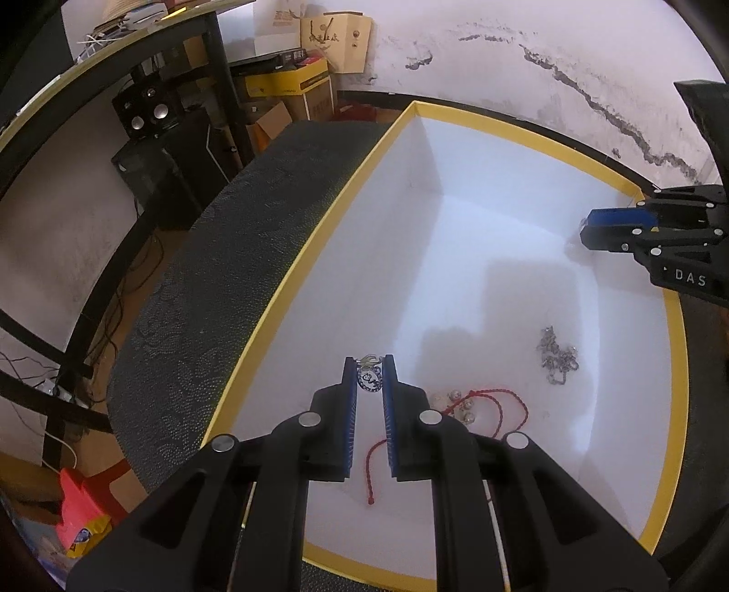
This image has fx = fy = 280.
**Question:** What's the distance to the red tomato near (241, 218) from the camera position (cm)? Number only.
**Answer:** Can't see any red tomato.

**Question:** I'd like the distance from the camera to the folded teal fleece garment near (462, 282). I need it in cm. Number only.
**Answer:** Not in this picture.

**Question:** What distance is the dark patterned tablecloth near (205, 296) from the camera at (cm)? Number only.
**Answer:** 23.9

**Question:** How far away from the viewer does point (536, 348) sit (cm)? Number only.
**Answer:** 19.8

